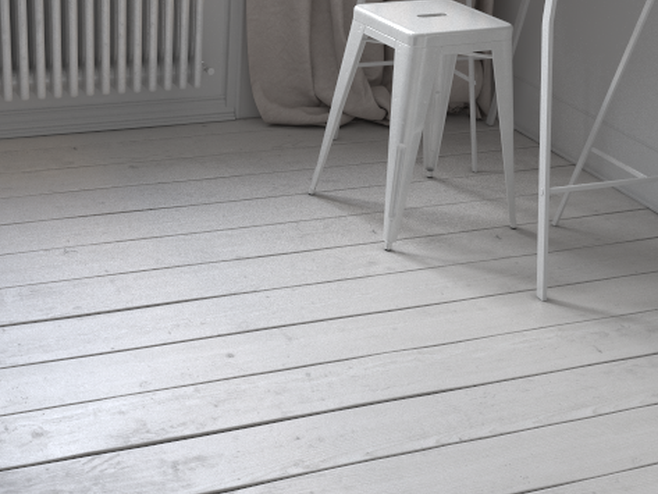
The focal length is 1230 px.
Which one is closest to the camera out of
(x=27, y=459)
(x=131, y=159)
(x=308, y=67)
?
(x=27, y=459)

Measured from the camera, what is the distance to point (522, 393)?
98.2 inches

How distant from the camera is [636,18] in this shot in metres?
3.46

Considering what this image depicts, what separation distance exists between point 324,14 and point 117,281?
136cm

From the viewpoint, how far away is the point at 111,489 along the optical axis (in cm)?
209

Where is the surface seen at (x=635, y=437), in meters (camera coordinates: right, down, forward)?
(0.58, 0.37, 2.38)

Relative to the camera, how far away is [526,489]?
86.1 inches

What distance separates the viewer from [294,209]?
328 cm

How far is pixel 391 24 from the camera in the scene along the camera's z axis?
9.88 feet

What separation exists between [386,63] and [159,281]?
4.03 ft

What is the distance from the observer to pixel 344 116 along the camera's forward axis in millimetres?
3902

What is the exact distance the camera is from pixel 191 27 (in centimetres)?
367

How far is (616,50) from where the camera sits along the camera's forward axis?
11.7ft

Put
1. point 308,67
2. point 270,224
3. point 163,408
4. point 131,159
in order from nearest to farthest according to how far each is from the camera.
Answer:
point 163,408 → point 270,224 → point 131,159 → point 308,67

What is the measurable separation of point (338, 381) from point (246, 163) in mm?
1234

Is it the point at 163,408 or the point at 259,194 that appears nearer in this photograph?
the point at 163,408

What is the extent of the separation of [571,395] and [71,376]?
3.28 ft

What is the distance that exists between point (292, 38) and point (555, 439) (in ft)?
6.04

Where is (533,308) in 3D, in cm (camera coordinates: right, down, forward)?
(47, 14, 285)

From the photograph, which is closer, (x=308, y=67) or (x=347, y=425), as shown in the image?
(x=347, y=425)

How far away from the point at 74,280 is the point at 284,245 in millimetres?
547

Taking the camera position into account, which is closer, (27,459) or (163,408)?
(27,459)

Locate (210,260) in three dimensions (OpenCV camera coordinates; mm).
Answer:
(-284, 34, 2947)
